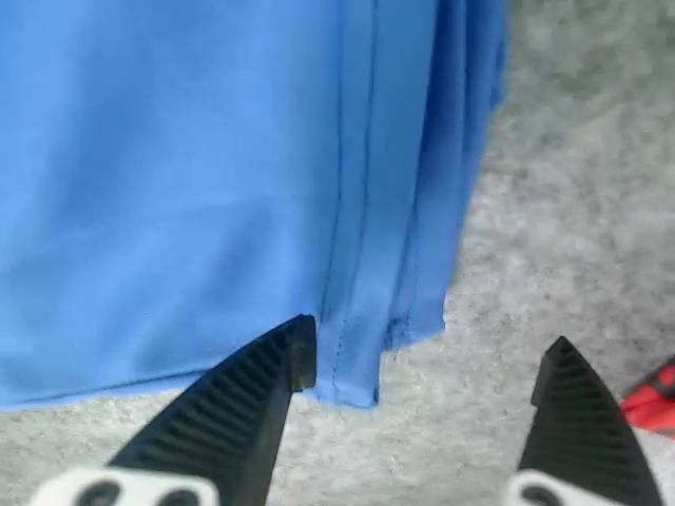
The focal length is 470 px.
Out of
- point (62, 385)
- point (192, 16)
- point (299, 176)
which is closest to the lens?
point (192, 16)

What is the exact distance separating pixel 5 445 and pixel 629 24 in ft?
0.889

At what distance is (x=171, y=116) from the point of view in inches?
4.81

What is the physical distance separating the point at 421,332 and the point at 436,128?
7.3cm

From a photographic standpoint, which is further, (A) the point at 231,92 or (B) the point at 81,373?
(B) the point at 81,373

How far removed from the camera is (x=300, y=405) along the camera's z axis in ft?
0.620

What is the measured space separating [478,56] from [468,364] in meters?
0.108

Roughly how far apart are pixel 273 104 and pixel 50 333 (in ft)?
0.384

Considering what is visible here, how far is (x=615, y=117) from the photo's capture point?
0.120 metres

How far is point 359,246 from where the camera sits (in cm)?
14.1

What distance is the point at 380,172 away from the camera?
12.6 centimetres

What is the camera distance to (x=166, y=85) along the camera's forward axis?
4.64 inches

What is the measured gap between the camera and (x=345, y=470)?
216 mm

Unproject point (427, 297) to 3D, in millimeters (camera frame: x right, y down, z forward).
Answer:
(26, 14, 153)

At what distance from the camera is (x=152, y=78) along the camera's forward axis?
0.117 meters

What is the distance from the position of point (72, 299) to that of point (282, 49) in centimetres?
10.9

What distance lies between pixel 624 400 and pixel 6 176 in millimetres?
222

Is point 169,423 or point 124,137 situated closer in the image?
point 169,423

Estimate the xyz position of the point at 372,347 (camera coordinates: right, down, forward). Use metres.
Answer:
(0.008, 0.032, 0.162)

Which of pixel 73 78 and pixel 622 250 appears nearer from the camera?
pixel 73 78

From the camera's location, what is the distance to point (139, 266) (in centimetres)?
14.9

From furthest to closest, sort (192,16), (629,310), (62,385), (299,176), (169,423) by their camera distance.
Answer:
(62,385) → (629,310) → (299,176) → (192,16) → (169,423)

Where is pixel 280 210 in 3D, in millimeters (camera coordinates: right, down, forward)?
(-19, -12, 136)
